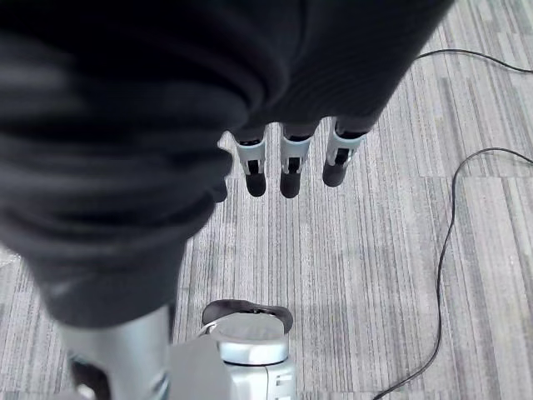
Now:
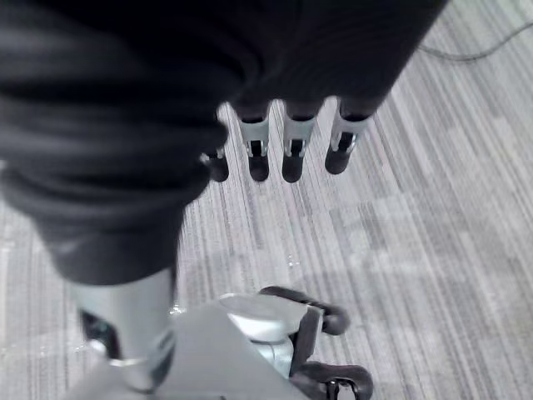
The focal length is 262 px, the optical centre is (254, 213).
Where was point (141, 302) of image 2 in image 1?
on the gripper
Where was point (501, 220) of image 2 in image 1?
[333, 210]
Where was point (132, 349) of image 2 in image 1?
on the gripper
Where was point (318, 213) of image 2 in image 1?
hidden
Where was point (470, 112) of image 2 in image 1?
hidden
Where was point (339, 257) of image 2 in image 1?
hidden
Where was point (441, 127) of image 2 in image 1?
hidden
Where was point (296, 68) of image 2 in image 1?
on the gripper
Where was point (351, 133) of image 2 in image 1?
on the gripper
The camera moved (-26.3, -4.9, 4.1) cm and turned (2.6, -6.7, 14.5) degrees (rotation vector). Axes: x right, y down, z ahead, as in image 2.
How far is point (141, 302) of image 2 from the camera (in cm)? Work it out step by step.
Match in image 1: it moves with the camera, so can't triangulate
Depth by eye ≈ 6.6 cm
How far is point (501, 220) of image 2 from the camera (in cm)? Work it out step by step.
Match in image 1: (333, 210)
Lens distortion: small
With the camera's turn undone = (333, 210) rotated by (-2.6, 6.7, -14.5) degrees = (365, 197)
Parallax in x = 365 − 501 = -136 px
Pixels from centre = 365 − 254 = 111 px
Depth = (focal length × move right − pixels from centre × move ahead) ÷ parallax = (262 × (-26.3) − 111 × 4.1) ÷ (-136) = (-6890.6 − 455.1) ÷ (-136) = -7345.7 ÷ (-136) = 54.0 cm
